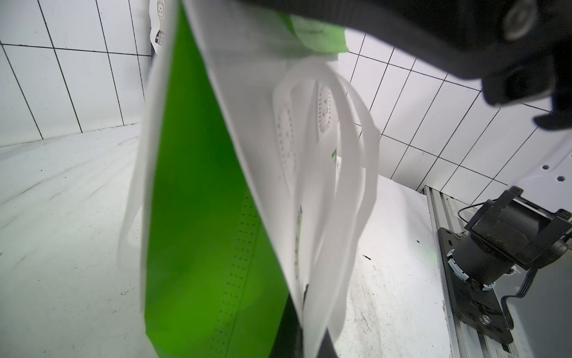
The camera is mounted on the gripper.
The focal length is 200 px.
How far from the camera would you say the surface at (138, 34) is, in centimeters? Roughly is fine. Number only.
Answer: 46
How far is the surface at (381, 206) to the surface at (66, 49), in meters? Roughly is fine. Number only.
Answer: 0.69
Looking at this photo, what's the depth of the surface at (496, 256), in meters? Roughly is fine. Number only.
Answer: 0.29
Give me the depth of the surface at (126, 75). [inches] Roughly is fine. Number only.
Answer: 18
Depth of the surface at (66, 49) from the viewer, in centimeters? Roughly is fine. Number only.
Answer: 38
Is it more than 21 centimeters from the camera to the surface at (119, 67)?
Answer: yes
